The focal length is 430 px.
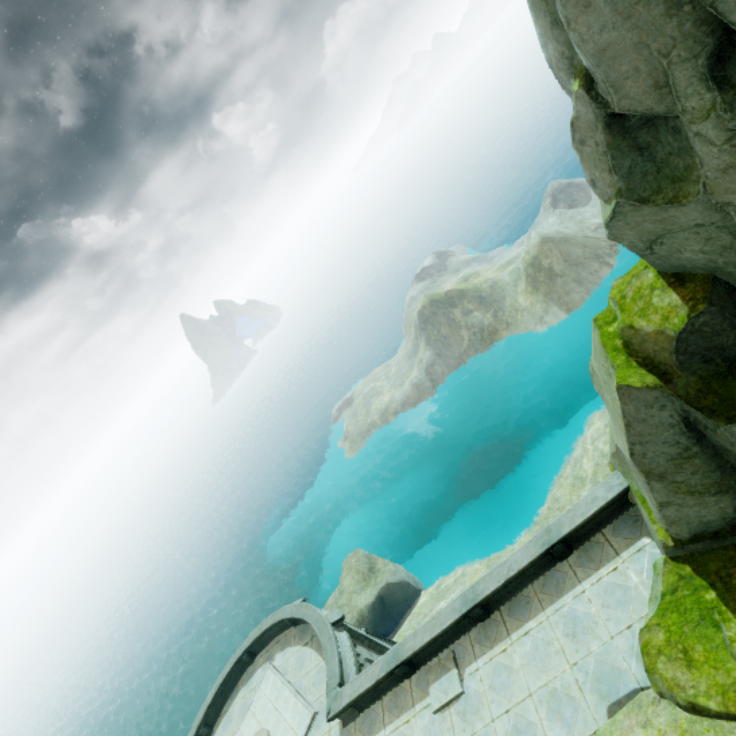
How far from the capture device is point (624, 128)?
6352 mm

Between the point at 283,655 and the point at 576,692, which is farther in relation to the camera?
the point at 283,655

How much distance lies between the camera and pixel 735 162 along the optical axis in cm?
532

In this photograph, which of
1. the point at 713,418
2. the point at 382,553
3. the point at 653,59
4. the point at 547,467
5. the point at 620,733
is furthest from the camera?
the point at 382,553

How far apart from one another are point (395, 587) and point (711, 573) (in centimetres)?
2493

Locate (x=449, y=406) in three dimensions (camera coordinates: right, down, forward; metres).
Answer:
(9.41, 4.27, 48.66)

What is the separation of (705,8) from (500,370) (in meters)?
42.5

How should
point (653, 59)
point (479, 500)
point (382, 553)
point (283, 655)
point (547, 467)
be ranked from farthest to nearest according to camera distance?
point (382, 553)
point (479, 500)
point (547, 467)
point (283, 655)
point (653, 59)

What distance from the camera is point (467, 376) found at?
159 feet

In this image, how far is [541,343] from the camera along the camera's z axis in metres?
40.9

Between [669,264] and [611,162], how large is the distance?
331 cm

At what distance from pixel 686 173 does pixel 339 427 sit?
203 ft

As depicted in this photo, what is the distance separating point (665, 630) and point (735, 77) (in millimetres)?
11618

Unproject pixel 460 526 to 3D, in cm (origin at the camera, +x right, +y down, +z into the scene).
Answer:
(778, 1305, 3591)

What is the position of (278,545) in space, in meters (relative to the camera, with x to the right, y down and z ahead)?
(-12.26, 24.62, 62.09)

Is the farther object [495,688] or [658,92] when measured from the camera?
[495,688]

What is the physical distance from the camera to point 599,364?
10.7 meters

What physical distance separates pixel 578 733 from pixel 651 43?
14.9 meters

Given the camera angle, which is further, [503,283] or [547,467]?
[503,283]

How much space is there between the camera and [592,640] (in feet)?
40.0

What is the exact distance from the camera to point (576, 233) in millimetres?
41359

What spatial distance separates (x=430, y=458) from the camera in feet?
157

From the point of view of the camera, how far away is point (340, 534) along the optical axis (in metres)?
47.1
